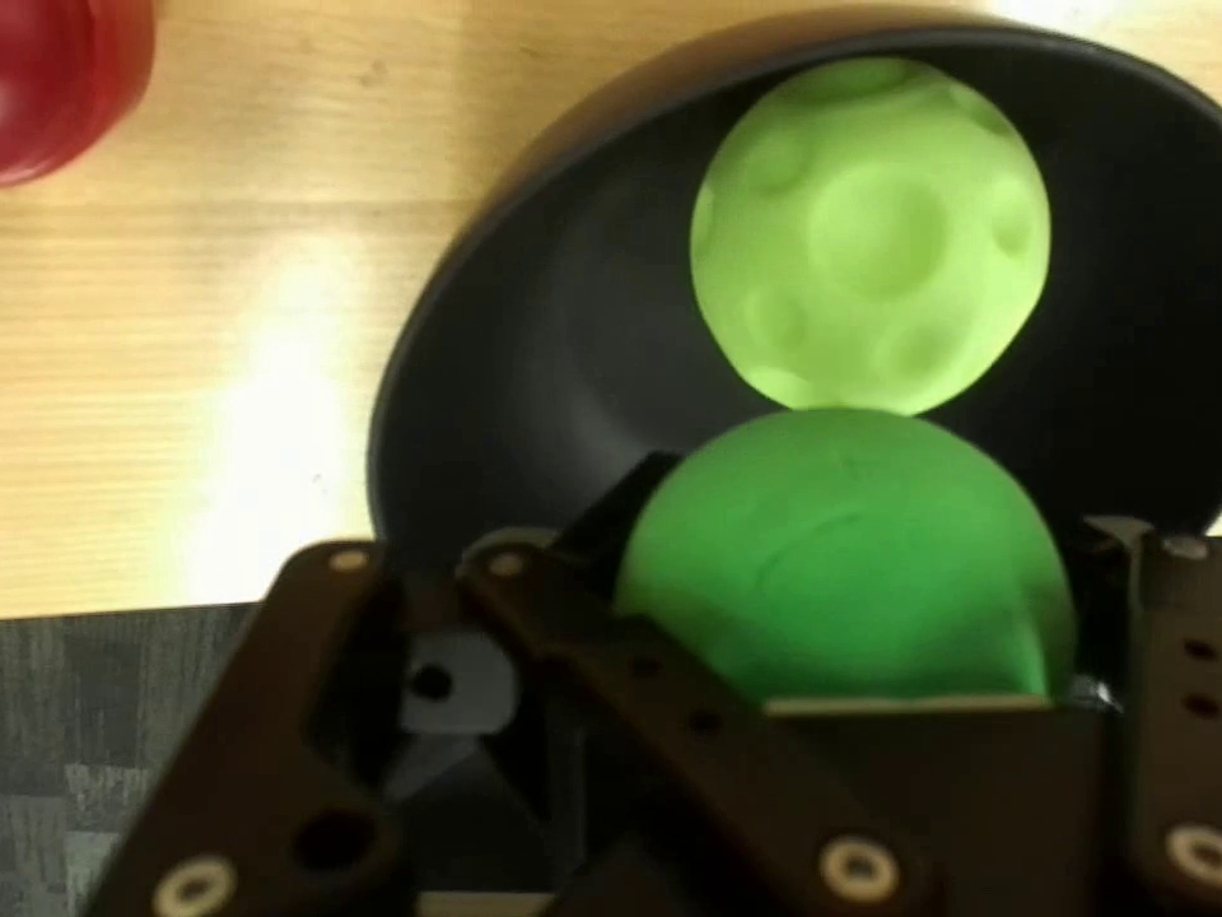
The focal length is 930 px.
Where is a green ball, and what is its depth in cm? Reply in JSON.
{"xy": [840, 558], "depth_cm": 11.4}
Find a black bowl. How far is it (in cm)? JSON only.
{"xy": [558, 373], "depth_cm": 22.8}
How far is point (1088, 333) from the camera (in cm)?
21.6
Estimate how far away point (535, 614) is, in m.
0.106
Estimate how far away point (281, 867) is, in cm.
7.3
